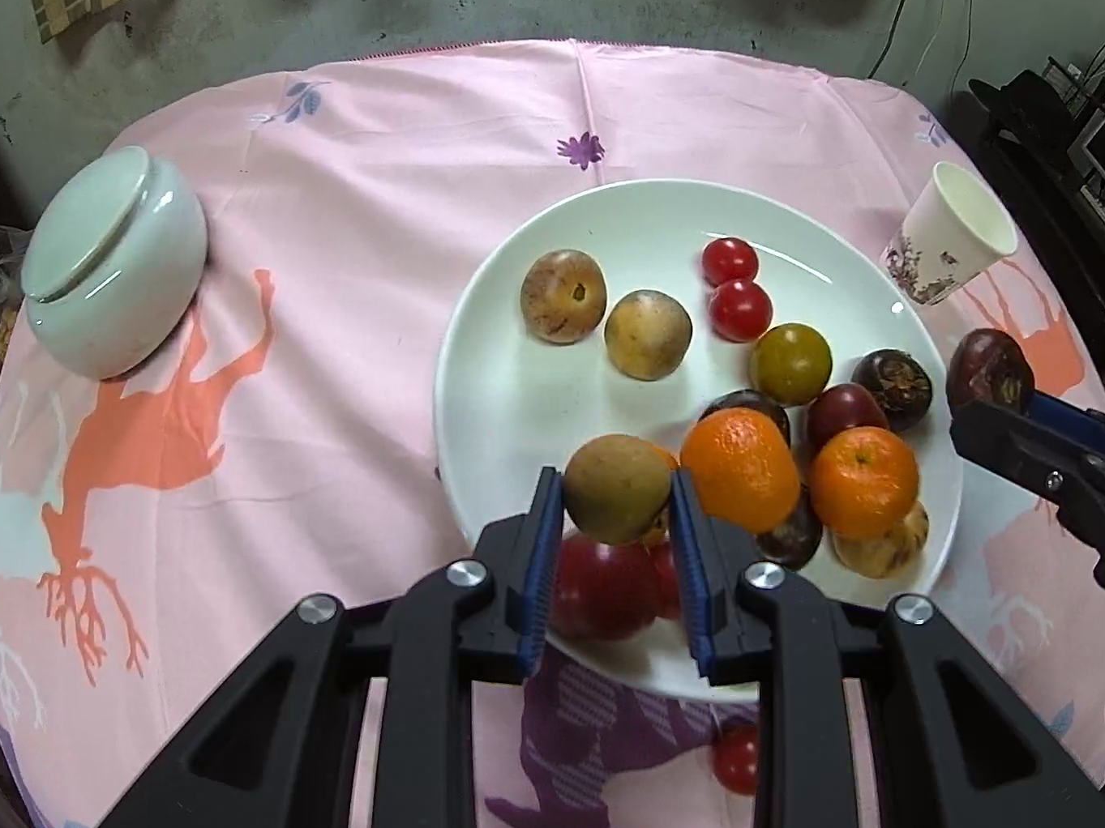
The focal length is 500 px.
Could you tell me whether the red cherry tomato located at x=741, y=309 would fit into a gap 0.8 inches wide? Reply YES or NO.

NO

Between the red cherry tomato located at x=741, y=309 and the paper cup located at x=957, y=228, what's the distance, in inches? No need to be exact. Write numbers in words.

six inches

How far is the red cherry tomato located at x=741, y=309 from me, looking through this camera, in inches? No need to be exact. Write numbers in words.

nine inches

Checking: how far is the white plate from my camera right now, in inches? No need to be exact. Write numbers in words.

eight inches

